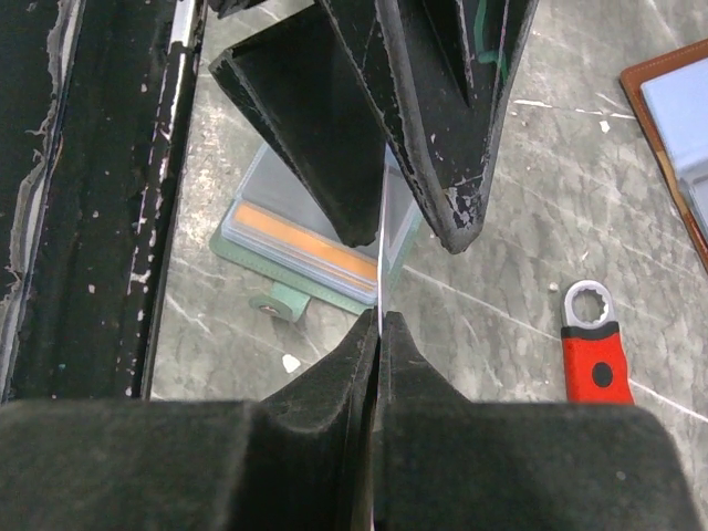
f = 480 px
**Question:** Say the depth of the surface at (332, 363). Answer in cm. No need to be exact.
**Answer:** 10 cm

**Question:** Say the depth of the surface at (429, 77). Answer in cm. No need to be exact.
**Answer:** 11 cm

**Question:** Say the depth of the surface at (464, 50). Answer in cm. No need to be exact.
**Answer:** 11 cm

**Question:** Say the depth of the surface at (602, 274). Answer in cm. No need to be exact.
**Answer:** 28 cm

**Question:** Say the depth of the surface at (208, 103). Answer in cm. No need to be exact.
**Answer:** 29 cm

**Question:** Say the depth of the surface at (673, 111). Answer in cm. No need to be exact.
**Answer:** 28 cm

